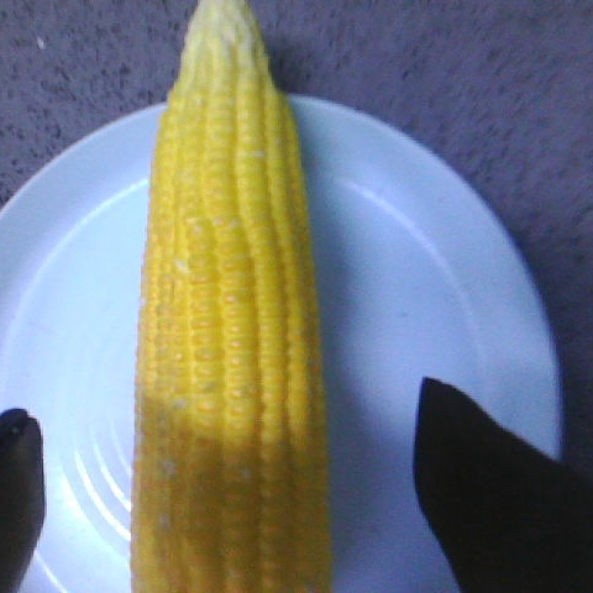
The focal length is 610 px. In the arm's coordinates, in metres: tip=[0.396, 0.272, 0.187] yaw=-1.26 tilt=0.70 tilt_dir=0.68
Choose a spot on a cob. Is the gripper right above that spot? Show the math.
Cob: at (231, 482)
Where the gripper would land: (259, 450)
Gap right in the picture ≈ -0.005 m
Gap up in the picture ≈ -0.007 m
Picture right, in the arm's axes = (cos(yaw), sin(yaw)) = (cos(-1.26), sin(-1.26)) = (0.306, -0.952)
Picture up, in the arm's axes = (-sin(yaw), cos(yaw)) = (0.952, 0.306)
Move = gap right × picture right + gap up × picture up = -0.005 × (0.306, -0.952) + (-0.007) × (0.952, 0.306) = (-0.008, 0.003) m
Goal = tip + move = (0.396, 0.272) + (-0.008, 0.003) = (0.388, 0.275) m
Length of the move = √((-0.008)² + 0.003²) = 0.009 m
Lined up (within 0.02 m)? 0.009 < 0.02, so yes
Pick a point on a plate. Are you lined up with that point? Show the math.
Plate: at (429, 293)
Where the gripper would land: (259, 450)
Gap right in the picture ≈ 0.040 m
Gap up in the picture ≈ 0.044 m
Picture right, in the arm's axes = (cos(yaw), sin(yaw)) = (cos(-1.26), sin(-1.26)) = (0.306, -0.952)
Picture up, in the arm's axes = (-sin(yaw), cos(yaw)) = (0.952, 0.306)
Move = gap right × picture right + gap up × picture up = 0.040 × (0.306, -0.952) + 0.044 × (0.952, 0.306) = (0.054, -0.025) m
Goal = tip + move = (0.396, 0.272) + (0.054, -0.025) = (0.450, 0.247) m
Length of the move = √(0.054² + (-0.025)²) = 0.060 m
Lined up (within 0.02 m)? 0.060 ≥ 0.02, so no
